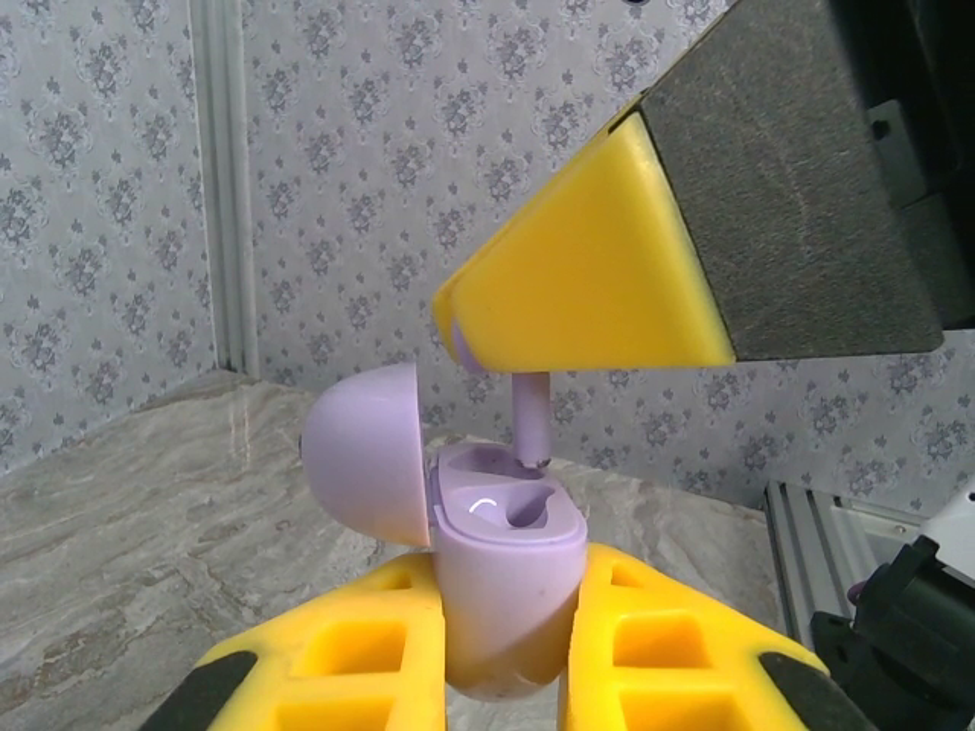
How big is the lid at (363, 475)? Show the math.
Real span: about 2.2 cm
Opposite edges: (356, 374), (368, 535)
Apparent span = sqrt((368 - 356)^2 + (535 - 374)^2) = 161 px
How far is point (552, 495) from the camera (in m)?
0.087
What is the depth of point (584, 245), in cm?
8.1
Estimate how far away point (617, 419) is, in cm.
73.5
